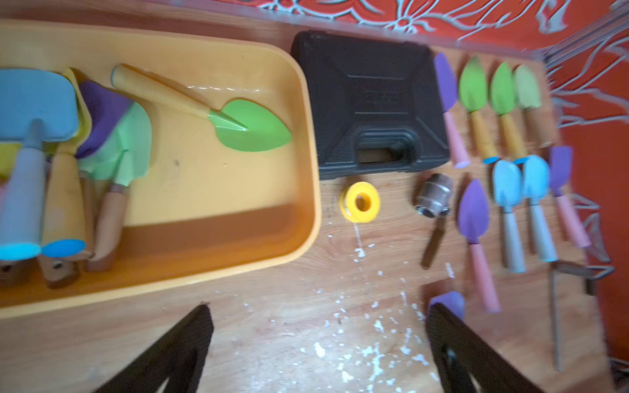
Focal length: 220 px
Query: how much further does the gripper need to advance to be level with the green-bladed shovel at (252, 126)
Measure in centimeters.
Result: 25.5 centimeters
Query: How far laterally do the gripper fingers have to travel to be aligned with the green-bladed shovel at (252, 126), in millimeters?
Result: 93 millimeters left
